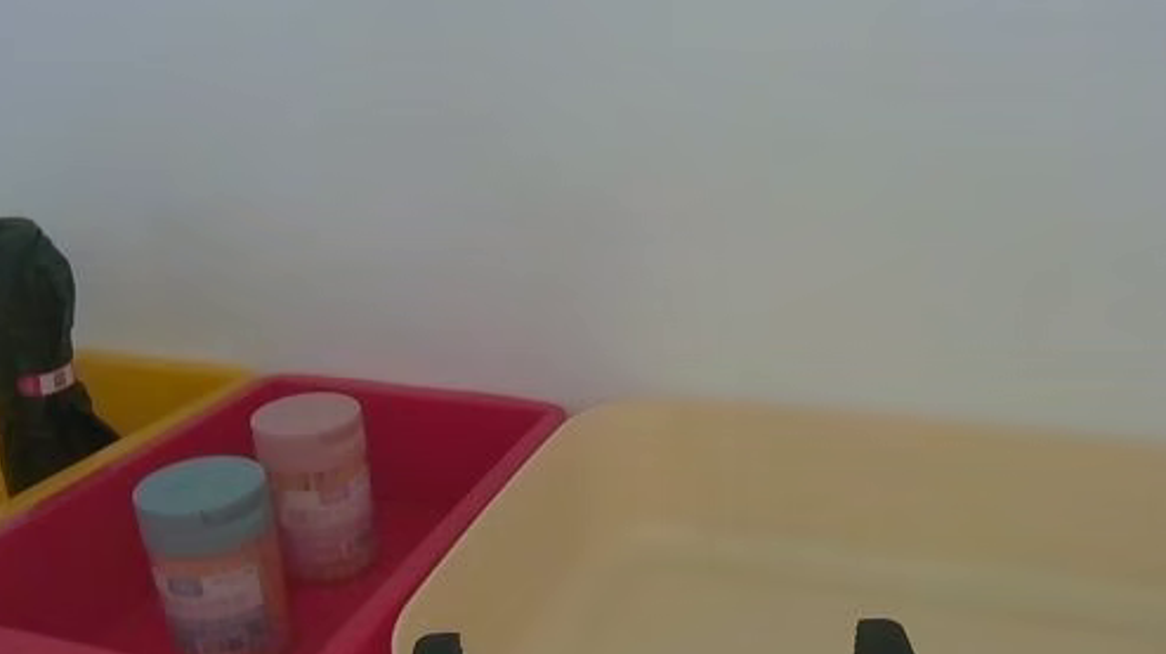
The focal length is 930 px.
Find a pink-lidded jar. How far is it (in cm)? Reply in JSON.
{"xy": [312, 435], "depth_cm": 41.4}
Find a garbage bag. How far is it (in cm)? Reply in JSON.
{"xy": [1, 265], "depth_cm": 41.8}
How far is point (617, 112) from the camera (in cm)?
41.0
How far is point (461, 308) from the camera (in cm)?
48.1
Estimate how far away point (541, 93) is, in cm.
41.8
